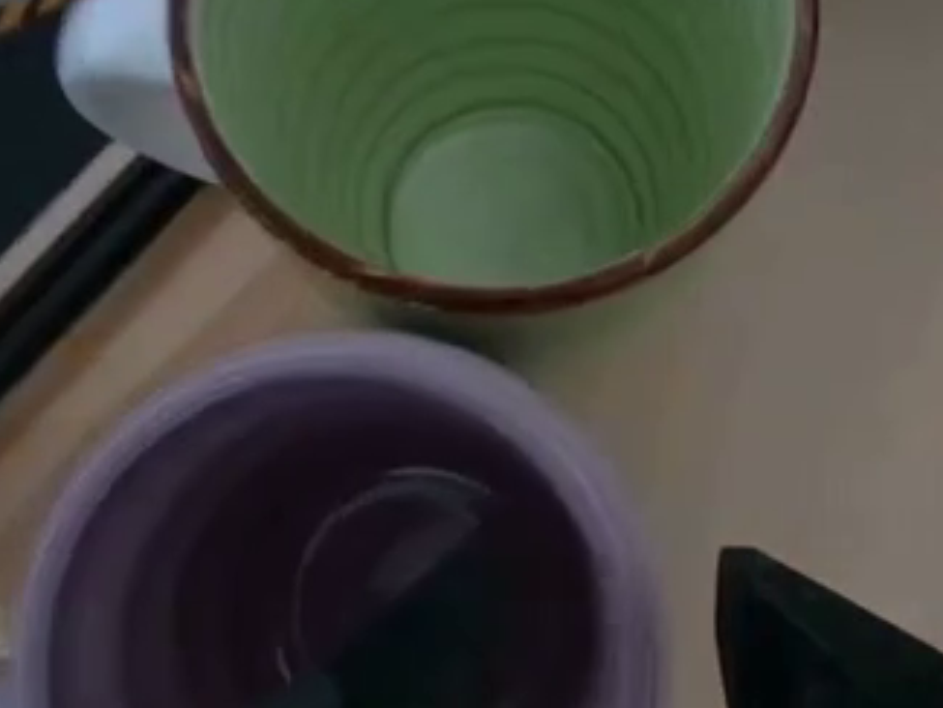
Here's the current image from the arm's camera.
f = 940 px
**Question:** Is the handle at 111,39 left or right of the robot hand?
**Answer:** left

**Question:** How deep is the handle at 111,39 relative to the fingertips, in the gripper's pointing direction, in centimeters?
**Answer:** 5.7 cm

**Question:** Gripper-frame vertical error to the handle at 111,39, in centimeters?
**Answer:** 6.4 cm up

